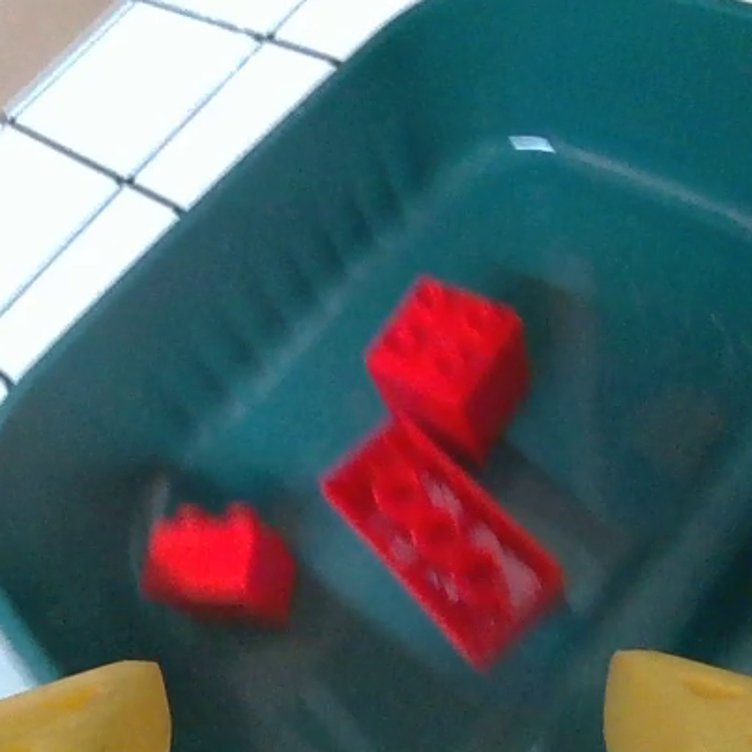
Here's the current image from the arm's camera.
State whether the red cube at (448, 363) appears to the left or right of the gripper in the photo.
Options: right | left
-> right
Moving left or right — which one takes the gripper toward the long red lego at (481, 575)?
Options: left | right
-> right
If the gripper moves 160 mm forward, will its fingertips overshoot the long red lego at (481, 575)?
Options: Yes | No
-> Yes
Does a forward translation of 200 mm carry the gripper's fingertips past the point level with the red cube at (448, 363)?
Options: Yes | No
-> Yes
